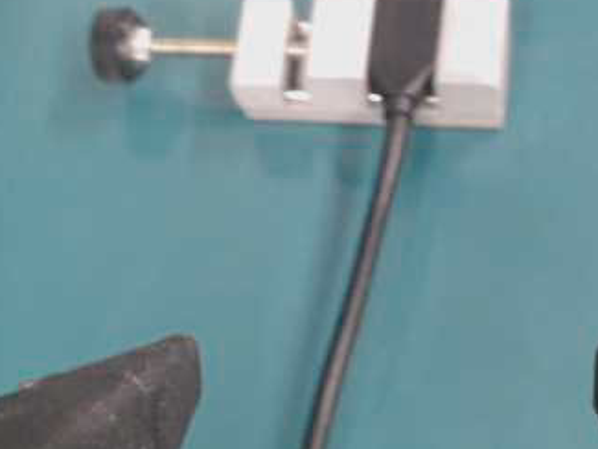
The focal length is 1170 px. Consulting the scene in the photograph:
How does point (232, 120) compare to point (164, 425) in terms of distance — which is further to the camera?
point (232, 120)

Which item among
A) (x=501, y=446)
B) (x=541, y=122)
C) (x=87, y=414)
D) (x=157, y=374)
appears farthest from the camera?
(x=541, y=122)

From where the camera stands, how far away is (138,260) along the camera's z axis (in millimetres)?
295

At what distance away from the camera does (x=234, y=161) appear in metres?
0.301

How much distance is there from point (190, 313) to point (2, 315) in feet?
0.160

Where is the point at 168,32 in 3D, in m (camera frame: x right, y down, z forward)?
(-0.035, -0.052, 0.320)

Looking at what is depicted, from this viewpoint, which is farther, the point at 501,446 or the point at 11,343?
the point at 11,343

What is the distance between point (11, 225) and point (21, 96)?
0.124 feet

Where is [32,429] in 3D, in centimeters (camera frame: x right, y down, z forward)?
(-2.3, 1.8, 10.0)

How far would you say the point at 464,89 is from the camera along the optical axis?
27.0 cm

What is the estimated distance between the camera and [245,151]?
301 mm

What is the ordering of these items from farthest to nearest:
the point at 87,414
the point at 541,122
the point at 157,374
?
1. the point at 541,122
2. the point at 157,374
3. the point at 87,414

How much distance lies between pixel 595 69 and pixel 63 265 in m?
0.142

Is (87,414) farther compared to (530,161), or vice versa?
(530,161)

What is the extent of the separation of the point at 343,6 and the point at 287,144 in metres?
0.039

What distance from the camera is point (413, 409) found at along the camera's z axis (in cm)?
26.7

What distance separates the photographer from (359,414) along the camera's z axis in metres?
0.269

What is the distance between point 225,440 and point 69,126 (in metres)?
0.097

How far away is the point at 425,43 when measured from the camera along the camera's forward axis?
0.272 metres

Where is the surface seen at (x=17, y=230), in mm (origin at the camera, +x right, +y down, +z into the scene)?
(-72, 2, 305)

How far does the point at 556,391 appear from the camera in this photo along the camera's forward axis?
0.860ft

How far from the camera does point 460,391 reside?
0.266m

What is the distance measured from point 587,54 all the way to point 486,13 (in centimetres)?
3.6
